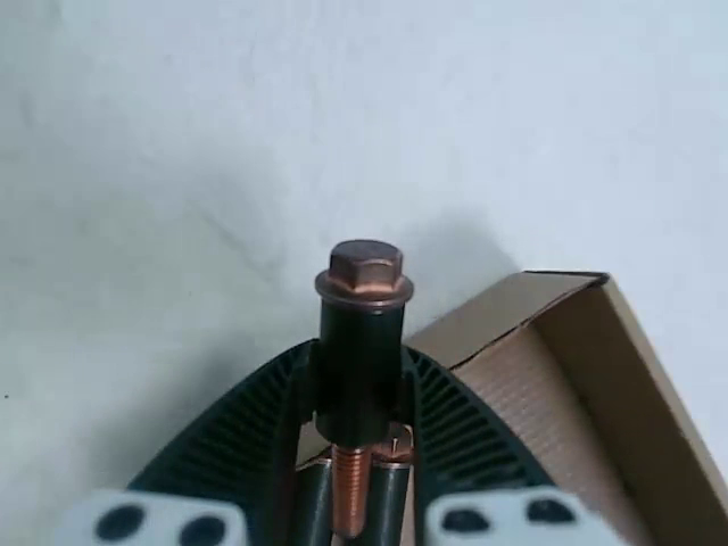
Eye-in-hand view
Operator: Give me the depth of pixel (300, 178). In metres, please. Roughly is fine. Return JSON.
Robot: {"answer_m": 0.17}
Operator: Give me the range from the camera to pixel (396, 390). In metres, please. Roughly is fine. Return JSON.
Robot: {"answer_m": 0.13}
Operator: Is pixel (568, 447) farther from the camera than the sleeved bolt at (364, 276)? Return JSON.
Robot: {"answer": true}
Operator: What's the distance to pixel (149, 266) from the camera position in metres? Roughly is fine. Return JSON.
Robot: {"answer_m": 0.16}
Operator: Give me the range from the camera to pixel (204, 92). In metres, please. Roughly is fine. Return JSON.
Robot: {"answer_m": 0.17}
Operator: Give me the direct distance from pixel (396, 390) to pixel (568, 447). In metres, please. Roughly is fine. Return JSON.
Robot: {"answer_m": 0.10}
